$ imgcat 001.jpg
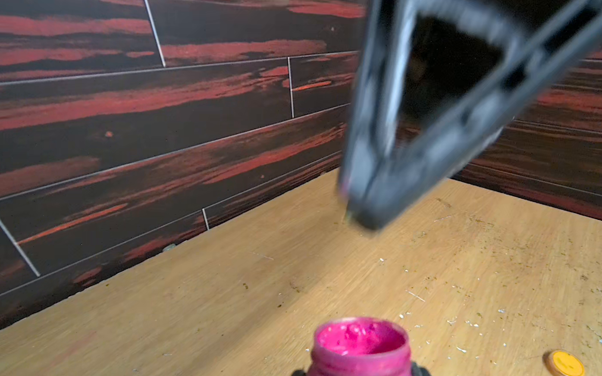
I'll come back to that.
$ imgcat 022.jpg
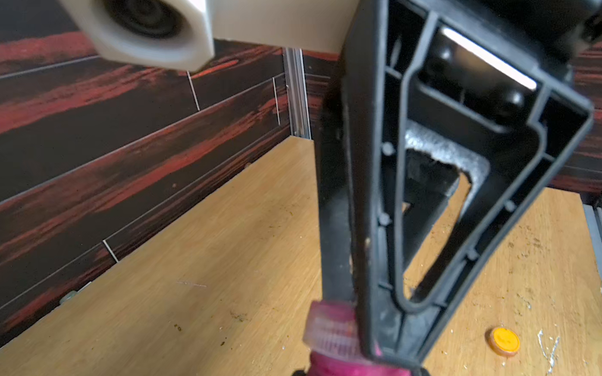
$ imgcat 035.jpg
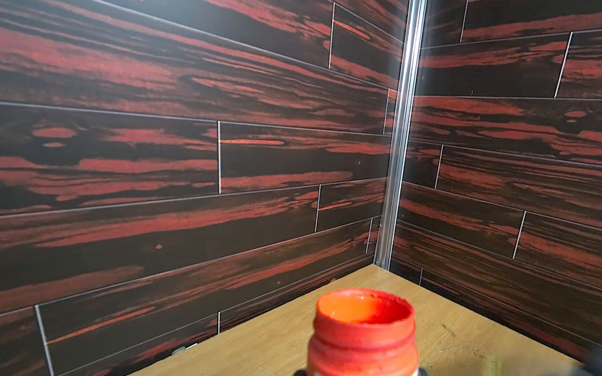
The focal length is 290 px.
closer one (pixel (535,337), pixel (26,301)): pixel (26,301)
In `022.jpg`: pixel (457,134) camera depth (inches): 3
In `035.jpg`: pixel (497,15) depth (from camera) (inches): 23
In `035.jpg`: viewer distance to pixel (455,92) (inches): 27
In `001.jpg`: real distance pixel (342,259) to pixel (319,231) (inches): 3
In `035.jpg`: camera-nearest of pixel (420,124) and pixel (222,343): pixel (222,343)
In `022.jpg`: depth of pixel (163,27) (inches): 4
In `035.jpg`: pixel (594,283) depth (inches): 18
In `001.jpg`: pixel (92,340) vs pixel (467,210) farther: pixel (467,210)
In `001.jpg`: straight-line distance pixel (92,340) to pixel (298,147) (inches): 18
